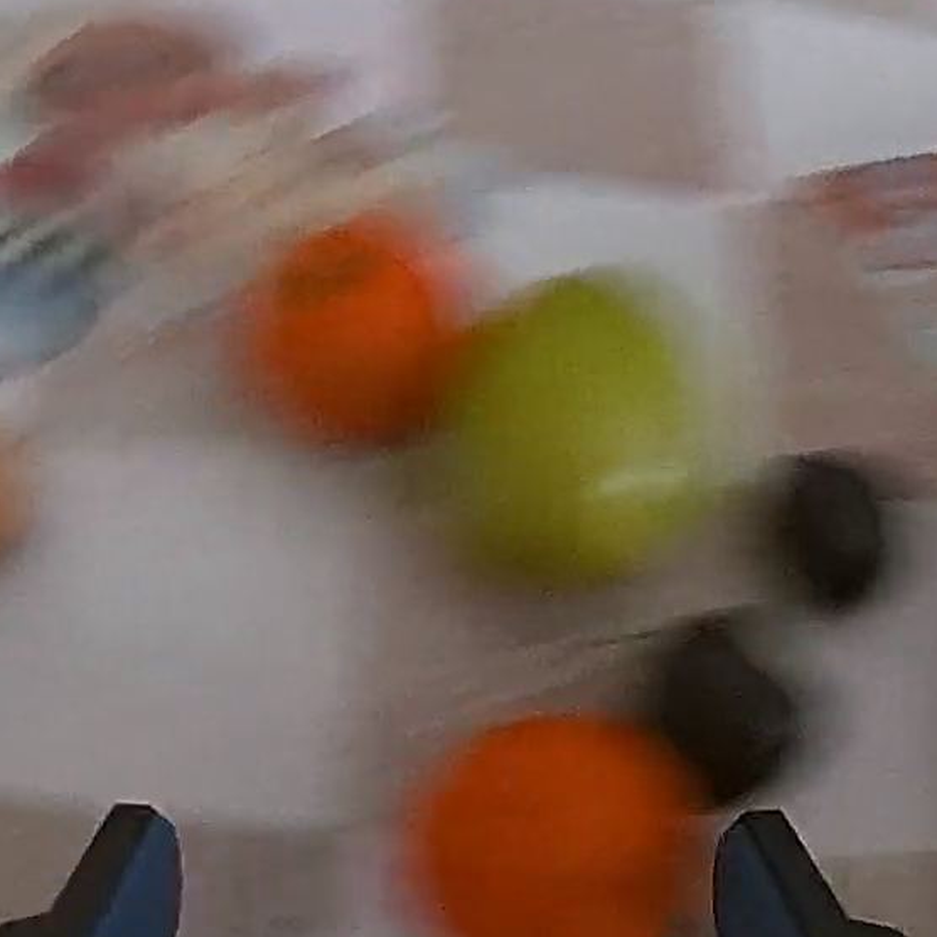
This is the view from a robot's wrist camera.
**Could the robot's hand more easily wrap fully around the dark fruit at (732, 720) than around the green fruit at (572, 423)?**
yes

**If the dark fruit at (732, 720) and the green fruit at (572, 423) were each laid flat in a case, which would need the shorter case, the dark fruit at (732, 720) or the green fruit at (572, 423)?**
the dark fruit

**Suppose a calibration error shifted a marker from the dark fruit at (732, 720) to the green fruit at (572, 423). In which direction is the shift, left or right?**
left

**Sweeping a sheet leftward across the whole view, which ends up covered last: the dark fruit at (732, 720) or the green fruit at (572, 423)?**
the green fruit

